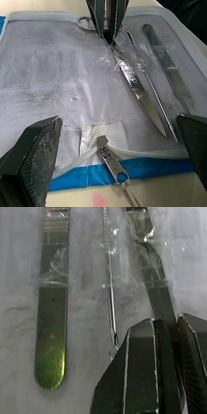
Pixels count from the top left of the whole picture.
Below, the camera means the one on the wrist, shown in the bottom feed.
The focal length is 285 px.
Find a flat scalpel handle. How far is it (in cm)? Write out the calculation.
Location: (51, 302)
Endpoints: (40, 262), (67, 263)
Apparent size = sqrt((67 - 40)^2 + (263 - 262)^2) = 27 px
Real size ≈ 1.1 cm
Distance from the camera = focal length * real size / apparent size = 285 * 1.1 / 27 = 11.6 cm
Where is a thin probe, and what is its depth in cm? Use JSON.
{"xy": [111, 299], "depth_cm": 11.3}
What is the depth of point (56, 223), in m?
0.118
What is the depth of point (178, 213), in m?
0.122
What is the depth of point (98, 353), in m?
0.110
